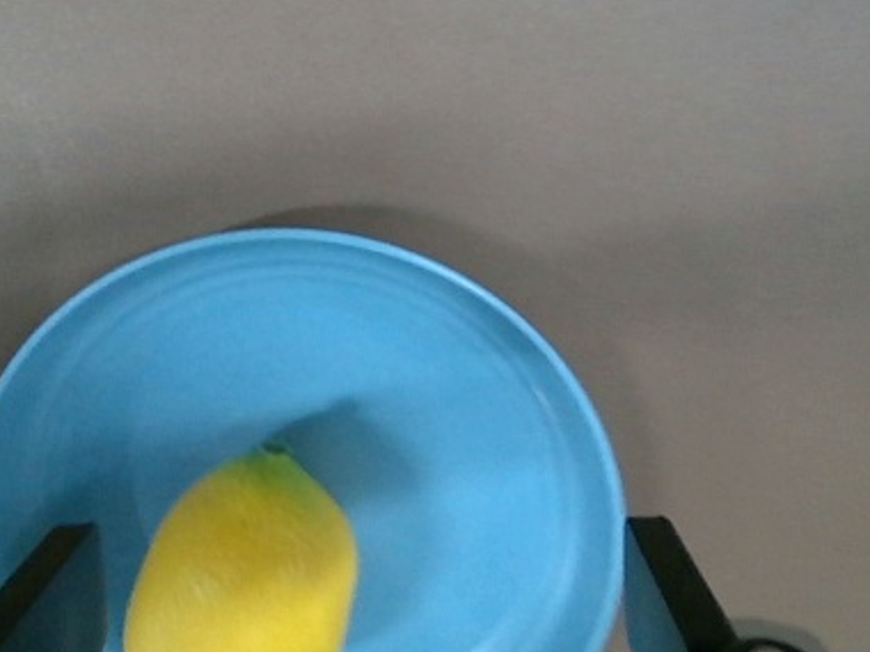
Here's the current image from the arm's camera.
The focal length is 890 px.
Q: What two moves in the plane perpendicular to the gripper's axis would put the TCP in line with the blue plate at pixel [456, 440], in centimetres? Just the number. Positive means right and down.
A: [2.2, 2.6]
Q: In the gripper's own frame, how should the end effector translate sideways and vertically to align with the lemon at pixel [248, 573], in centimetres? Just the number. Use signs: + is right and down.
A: [-3.4, 4.2]
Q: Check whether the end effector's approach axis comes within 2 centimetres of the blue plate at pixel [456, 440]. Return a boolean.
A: false
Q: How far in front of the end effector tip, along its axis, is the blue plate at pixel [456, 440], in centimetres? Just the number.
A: 11.2
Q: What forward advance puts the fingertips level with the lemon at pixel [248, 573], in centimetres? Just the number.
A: 6.1
